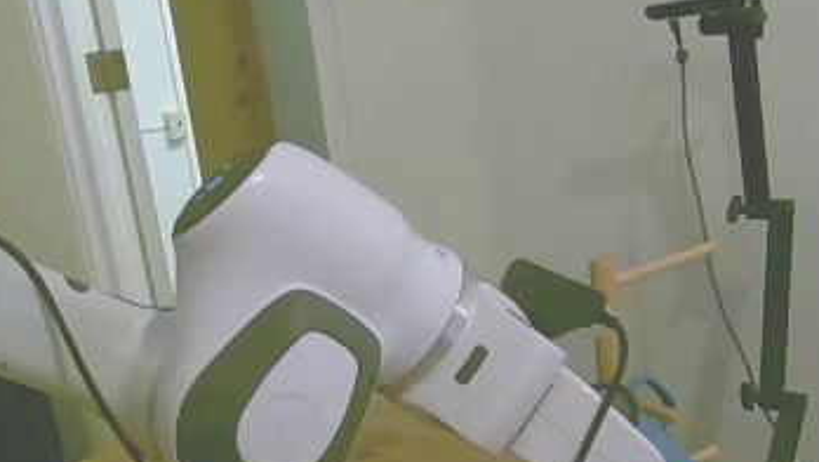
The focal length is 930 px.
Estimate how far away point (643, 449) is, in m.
0.456
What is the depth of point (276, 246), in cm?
43.7
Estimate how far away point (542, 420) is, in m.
0.450
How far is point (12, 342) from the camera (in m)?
0.475
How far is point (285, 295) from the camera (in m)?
0.429
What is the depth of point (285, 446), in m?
0.417
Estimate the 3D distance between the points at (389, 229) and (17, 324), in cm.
19.8
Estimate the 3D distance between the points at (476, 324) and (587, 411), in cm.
7.1
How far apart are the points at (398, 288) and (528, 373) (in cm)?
7.7
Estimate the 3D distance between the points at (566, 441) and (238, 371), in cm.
16.0
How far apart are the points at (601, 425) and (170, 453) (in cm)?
20.6
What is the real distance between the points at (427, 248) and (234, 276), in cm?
10.8
